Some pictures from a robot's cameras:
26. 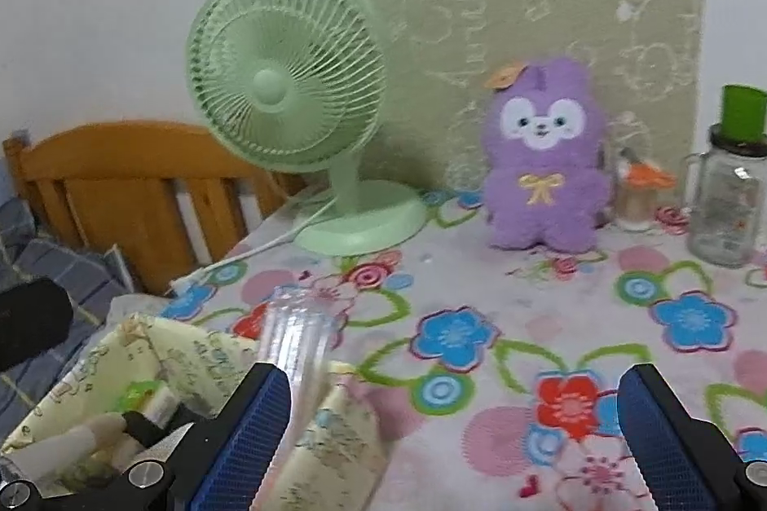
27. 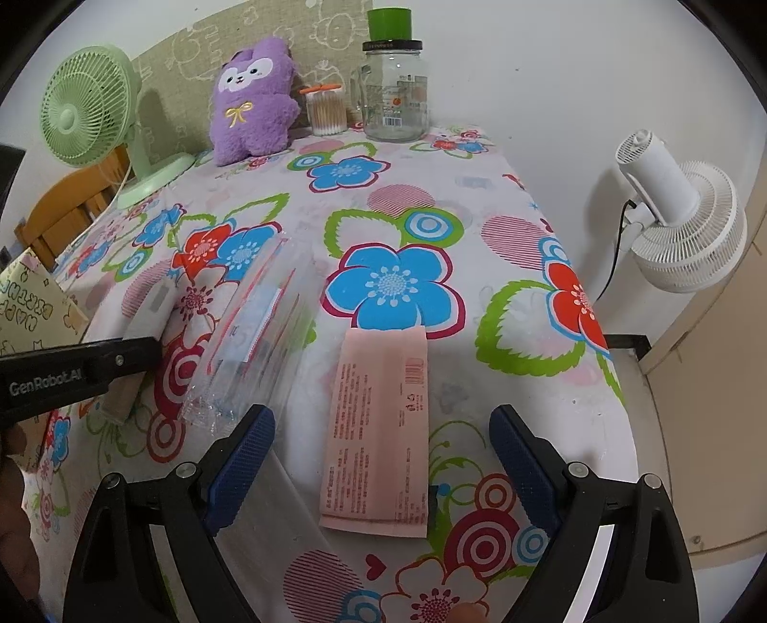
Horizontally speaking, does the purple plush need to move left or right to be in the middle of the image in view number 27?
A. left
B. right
B
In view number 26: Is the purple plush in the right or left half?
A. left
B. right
B
